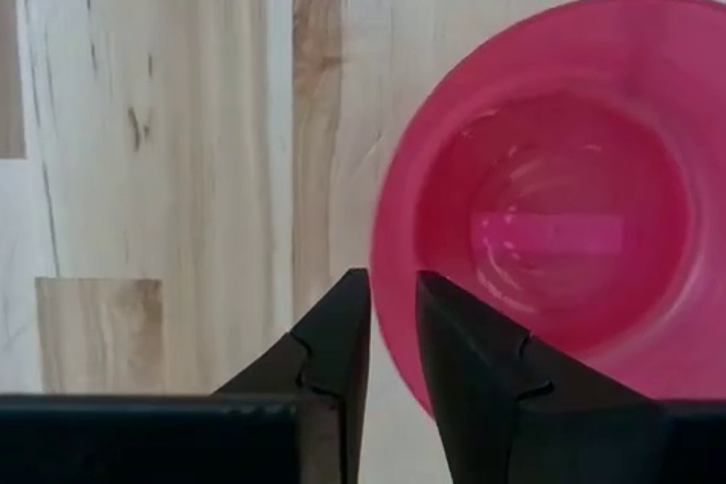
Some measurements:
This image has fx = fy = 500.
Input: How far left/right, up/down and in/out from the fingertips is the red-pink bowl near (x=571, y=194)?
Output: Right: 6.3 centimetres, up: 0.7 centimetres, forward: 5.7 centimetres.
